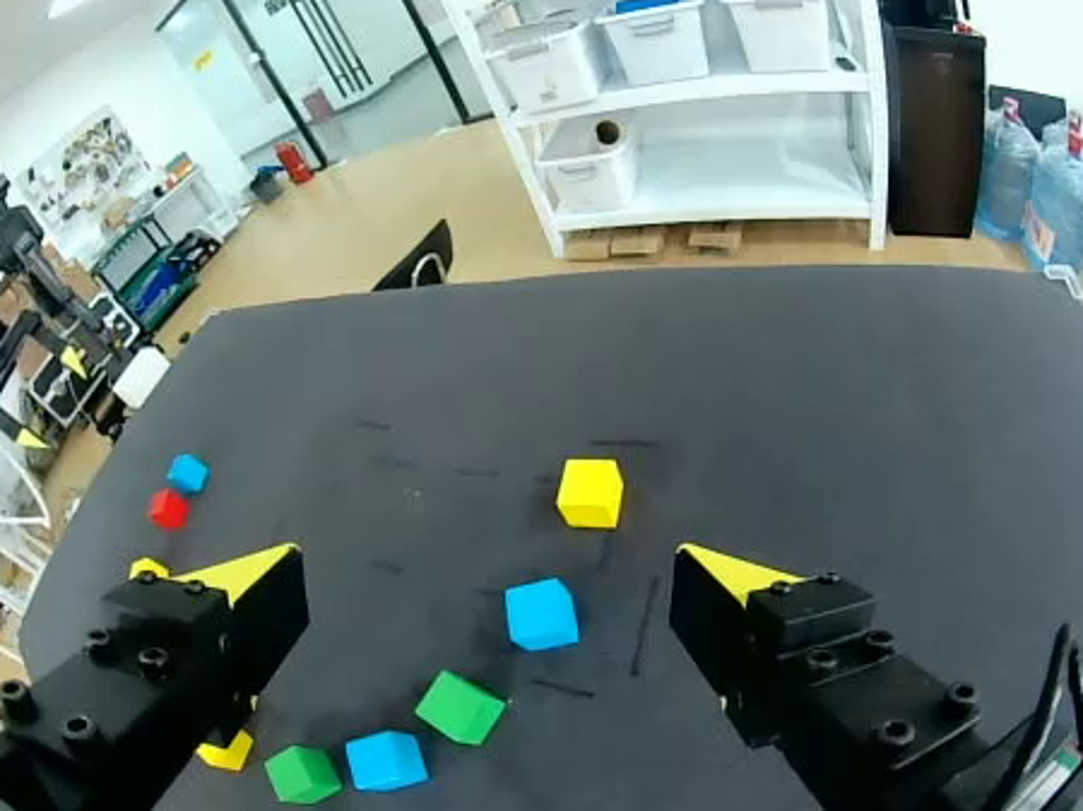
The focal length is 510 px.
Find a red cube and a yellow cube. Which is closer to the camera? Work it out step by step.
Red cube: at (167, 511), depth ≈ 43.0 cm
Yellow cube: at (590, 499), depth ≈ 27.5 cm
Comparison: 27.5 < 43.0
Closer to the camera: yellow cube
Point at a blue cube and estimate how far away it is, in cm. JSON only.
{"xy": [542, 614], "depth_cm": 23.9}
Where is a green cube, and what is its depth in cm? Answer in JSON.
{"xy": [456, 706], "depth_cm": 21.8}
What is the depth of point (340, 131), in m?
3.990
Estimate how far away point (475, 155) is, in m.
2.912
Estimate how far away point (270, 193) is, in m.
4.375
